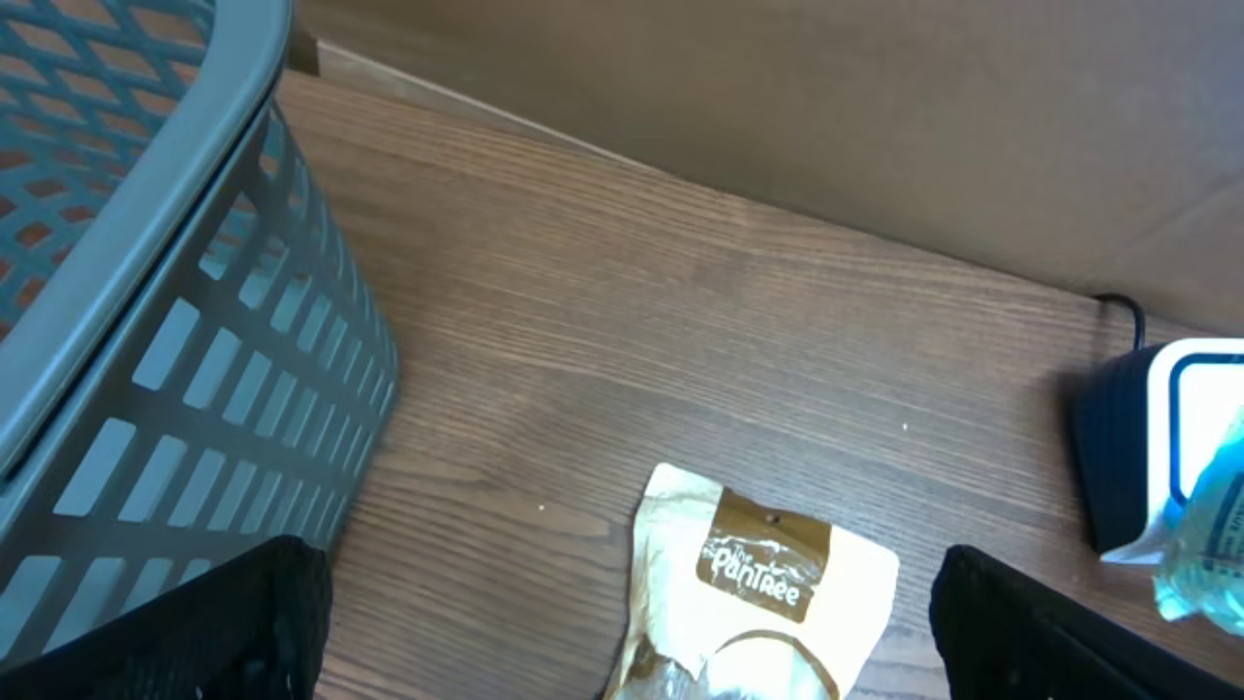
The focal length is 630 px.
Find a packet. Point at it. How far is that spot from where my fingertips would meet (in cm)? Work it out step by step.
Where the fingertips would meet: pixel (617, 575), depth ≈ 9.5 cm
Packet: pixel (762, 586), depth ≈ 36.0 cm
Forward = object depth − fingertip depth = 36.0 − 9.5 = 26.5 cm
Right of the fingertips ≈ 8.0 cm
Down from the fingertips ≈ 10.0 cm
Straight-line distance = √(forward² + right² + down²) = √(26.5² + 8.0² + 10.0²) = 29.4 cm
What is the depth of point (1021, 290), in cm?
45.1
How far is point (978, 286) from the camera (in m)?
0.45
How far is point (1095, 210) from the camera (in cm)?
38.0
